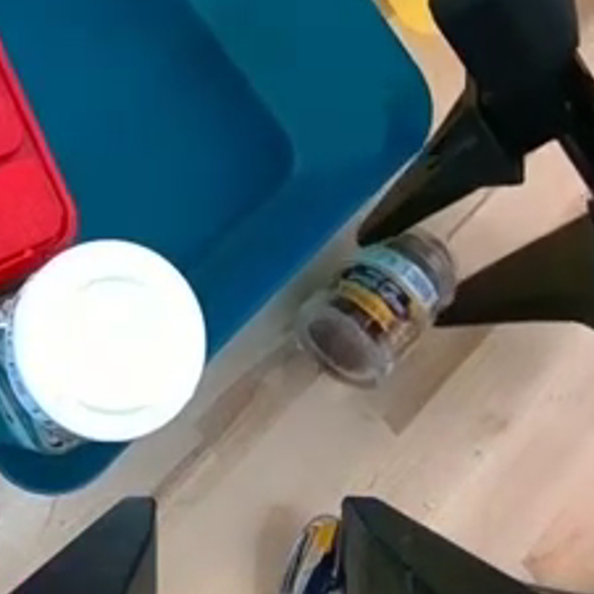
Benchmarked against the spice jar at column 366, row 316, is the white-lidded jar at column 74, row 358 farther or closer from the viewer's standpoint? closer
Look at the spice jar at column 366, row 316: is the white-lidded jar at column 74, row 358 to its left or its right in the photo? left
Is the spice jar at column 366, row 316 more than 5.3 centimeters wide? no
